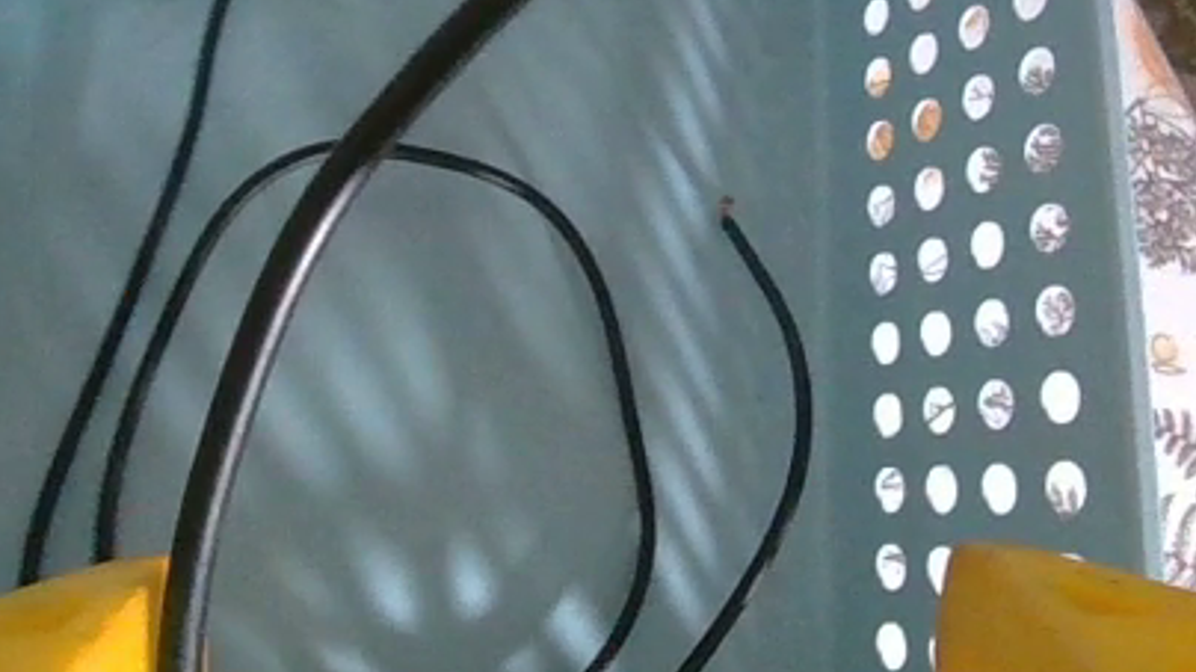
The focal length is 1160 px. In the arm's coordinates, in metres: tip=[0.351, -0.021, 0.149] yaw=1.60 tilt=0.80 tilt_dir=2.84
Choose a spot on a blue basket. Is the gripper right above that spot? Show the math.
Blue basket: pixel (996, 202)
Spot straight below the gripper: (345, 574)
Error right in the picture ≈ 0.112 m
Error up in the picture ≈ 0.065 m
Picture right, in the arm's axes = (cos(yaw), sin(yaw)) = (cos(1.60), sin(1.60)) = (-0.029, 1.000)
Picture up, in the arm's axes = (-sin(yaw), cos(yaw)) = (-1.000, -0.029)
Move = error right × picture right + error up × picture up = 0.112 × (-0.029, 1.000) + 0.065 × (-1.000, -0.029) = (-0.068, 0.110) m
Target = tip + move = (0.351, -0.021) + (-0.068, 0.110) = (0.283, 0.089) m
Distance to move = √((-0.068)² + 0.110²) = 0.129 m
Lined up (within 0.02 m)? 0.129 ≥ 0.02, so no
